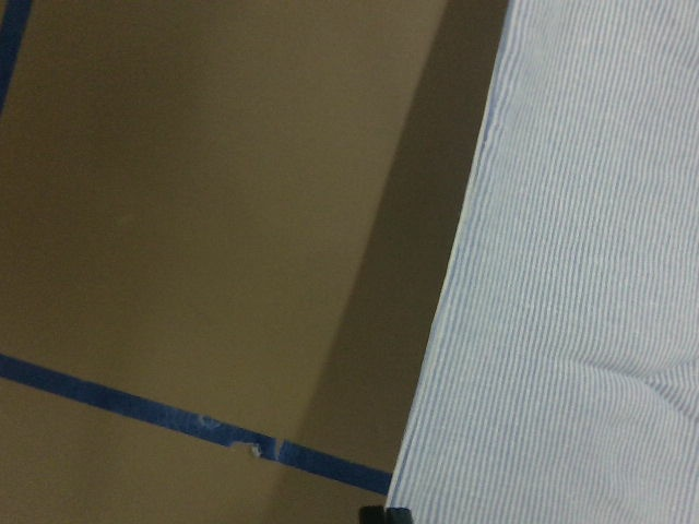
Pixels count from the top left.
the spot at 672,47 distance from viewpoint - 20.9 centimeters
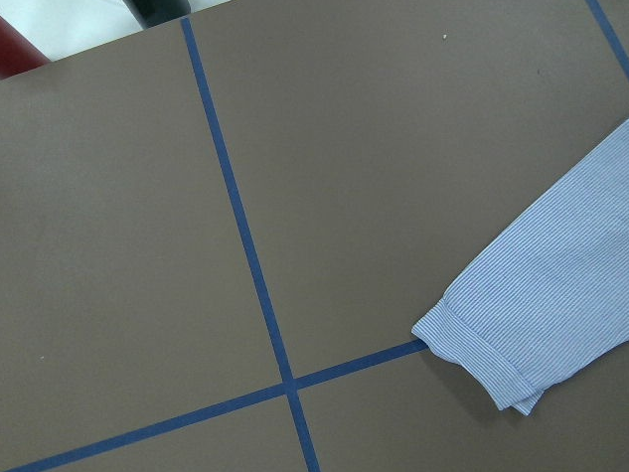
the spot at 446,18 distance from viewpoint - 47.2 centimeters
